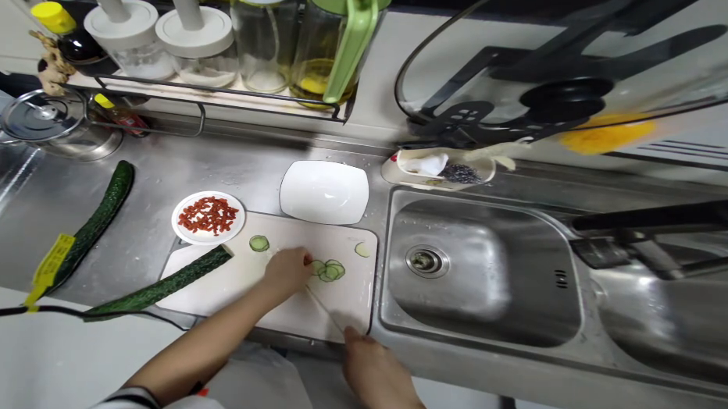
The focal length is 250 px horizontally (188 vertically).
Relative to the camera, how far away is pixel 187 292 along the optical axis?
396 mm

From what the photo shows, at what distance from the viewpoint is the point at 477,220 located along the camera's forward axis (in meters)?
0.854

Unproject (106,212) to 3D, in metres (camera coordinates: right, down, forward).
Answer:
(-0.499, 0.029, 0.356)

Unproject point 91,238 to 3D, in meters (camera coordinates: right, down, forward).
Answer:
(-0.519, 0.101, 0.346)

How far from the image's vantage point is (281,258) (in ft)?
1.332

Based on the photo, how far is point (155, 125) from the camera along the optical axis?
46.6 cm

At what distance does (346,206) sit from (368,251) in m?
0.121

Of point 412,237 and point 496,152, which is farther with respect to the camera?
point 412,237

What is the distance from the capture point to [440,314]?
760 mm

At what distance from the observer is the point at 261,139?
0.531 m

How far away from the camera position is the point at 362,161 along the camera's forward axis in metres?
0.607

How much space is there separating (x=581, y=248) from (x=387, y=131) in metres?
0.372

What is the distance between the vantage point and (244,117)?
483 millimetres

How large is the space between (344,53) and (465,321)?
812mm

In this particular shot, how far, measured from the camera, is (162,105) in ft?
1.449

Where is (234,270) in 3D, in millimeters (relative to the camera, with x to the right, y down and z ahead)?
(-239, 172, 439)

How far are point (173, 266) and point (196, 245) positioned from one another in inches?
2.67

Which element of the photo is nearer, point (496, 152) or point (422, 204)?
point (496, 152)

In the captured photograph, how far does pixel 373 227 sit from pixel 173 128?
22.46 inches

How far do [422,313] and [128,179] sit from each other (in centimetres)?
82.1

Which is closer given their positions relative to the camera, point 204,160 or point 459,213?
point 204,160
